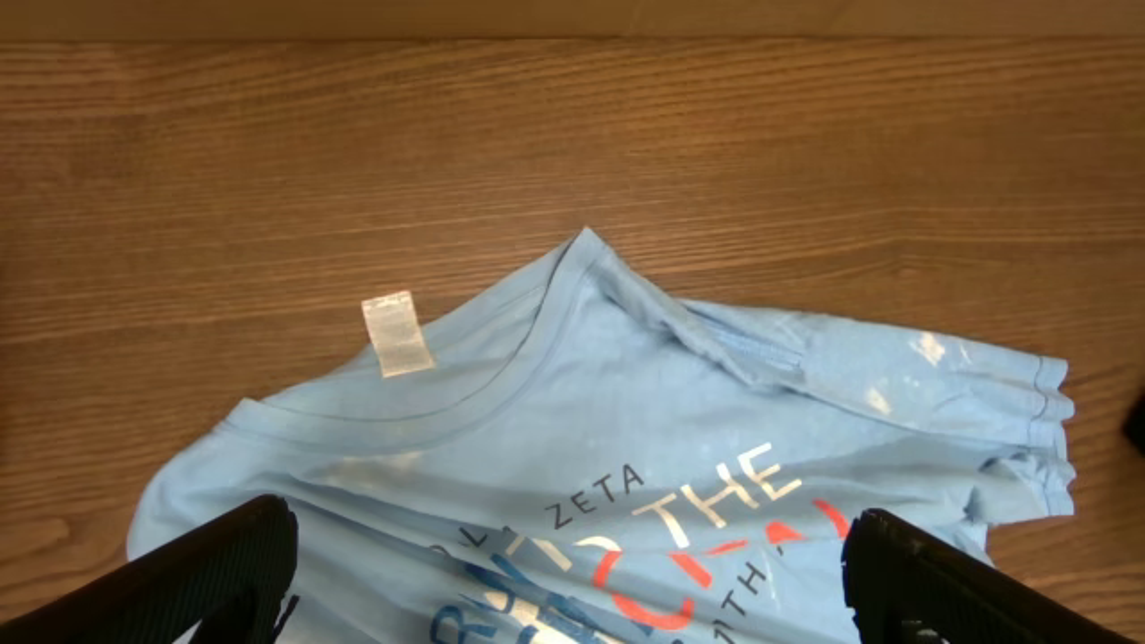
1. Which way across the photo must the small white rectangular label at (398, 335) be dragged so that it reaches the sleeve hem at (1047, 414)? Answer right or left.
Right
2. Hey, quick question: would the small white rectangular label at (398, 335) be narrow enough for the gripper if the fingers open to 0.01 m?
No
